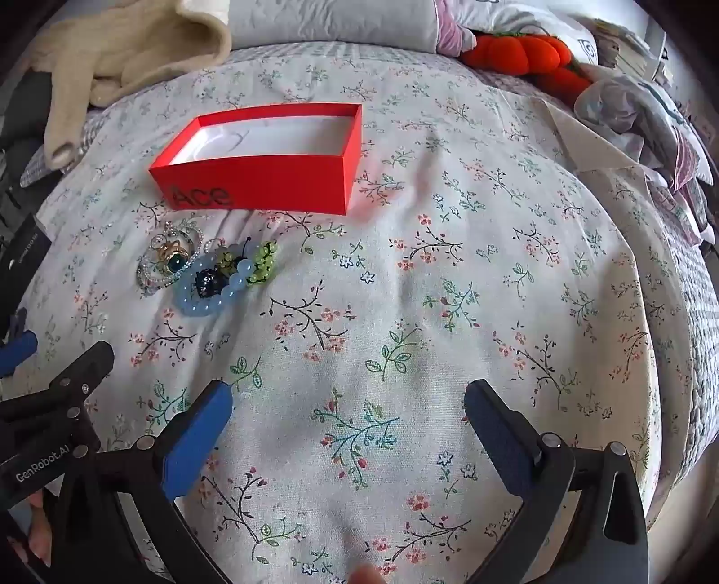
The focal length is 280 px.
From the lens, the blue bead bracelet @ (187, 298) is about 0.179 metres away.
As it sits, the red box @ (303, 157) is 0.055 metres tall.
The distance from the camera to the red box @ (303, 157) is 0.163 metres.
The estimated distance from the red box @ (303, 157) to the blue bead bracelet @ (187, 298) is 0.130 metres.
